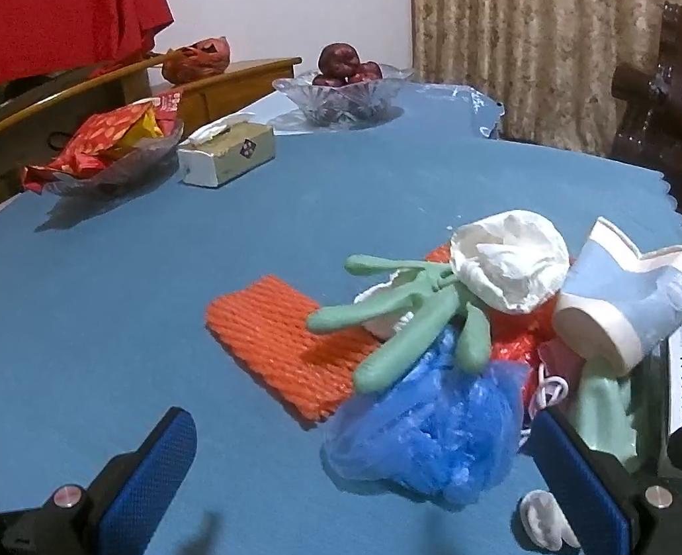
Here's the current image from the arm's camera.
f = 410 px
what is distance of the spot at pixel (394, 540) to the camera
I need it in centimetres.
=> Its depth is about 15 centimetres.
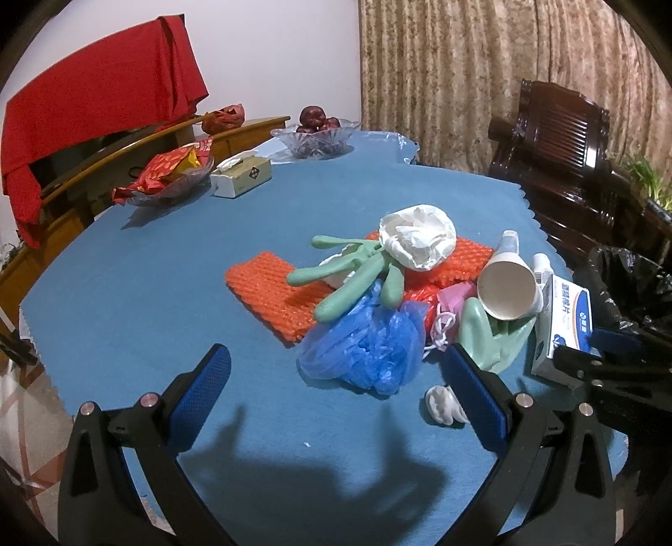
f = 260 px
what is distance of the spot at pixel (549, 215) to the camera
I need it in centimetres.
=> Its depth is about 94 centimetres.
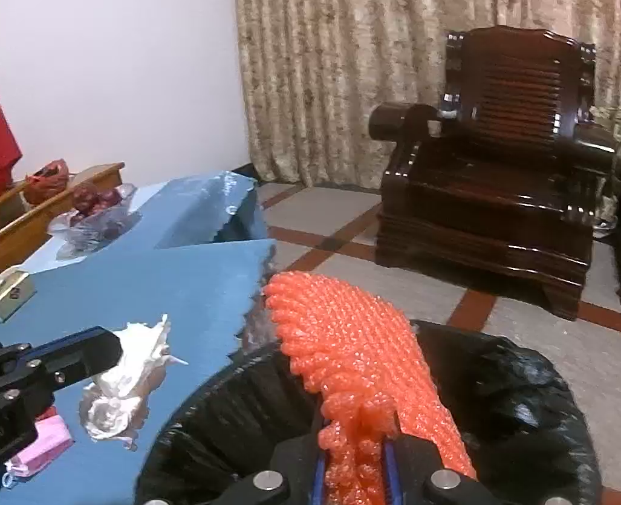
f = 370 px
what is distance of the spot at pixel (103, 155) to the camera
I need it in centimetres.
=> Its depth is about 185 centimetres.
